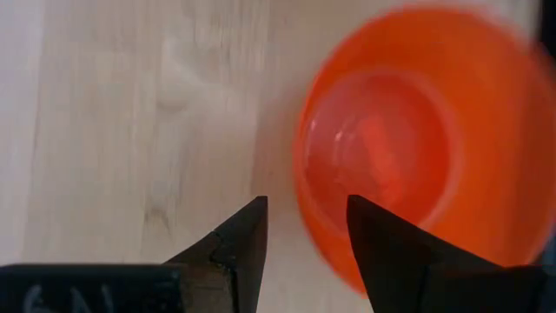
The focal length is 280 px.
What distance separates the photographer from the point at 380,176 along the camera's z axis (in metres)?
0.15

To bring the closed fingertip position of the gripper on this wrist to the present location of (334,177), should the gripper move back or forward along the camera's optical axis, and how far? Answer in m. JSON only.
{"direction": "forward", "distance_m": 0.033}

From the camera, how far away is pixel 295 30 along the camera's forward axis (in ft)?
0.47

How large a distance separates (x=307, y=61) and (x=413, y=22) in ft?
0.16

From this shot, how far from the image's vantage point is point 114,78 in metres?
0.13

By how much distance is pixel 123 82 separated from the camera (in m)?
0.13

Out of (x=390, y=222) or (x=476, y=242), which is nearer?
(x=390, y=222)

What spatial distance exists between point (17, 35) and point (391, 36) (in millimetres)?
160

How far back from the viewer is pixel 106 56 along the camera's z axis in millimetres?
125

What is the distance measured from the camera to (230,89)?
0.446 feet

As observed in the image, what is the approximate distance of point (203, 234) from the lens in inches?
5.28

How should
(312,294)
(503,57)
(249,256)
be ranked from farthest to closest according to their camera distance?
(312,294), (503,57), (249,256)

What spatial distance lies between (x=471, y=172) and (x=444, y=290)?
0.12m

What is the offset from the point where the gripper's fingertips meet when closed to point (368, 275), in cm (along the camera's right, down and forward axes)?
(1.7, 1.7, -2.3)

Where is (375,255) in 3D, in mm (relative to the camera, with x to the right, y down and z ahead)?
(28, 28, 81)

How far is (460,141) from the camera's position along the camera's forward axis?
0.488ft

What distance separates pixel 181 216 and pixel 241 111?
5.7 centimetres

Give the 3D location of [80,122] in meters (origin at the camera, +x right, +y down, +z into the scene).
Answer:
(-0.088, -0.016, 0.123)

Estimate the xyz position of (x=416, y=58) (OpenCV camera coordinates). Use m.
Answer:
(0.066, -0.048, 0.135)

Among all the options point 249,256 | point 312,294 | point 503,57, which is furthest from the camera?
point 312,294

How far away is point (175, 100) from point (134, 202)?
5.0cm

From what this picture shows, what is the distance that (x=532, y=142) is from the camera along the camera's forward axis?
0.406ft

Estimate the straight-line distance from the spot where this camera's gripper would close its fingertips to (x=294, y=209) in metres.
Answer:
0.03

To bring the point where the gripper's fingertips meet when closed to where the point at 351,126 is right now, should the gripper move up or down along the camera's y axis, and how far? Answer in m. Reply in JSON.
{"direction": "up", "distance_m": 0.035}

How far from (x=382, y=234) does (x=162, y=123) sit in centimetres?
10.5

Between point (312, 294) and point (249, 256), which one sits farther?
point (312, 294)

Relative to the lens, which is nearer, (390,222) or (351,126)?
(390,222)
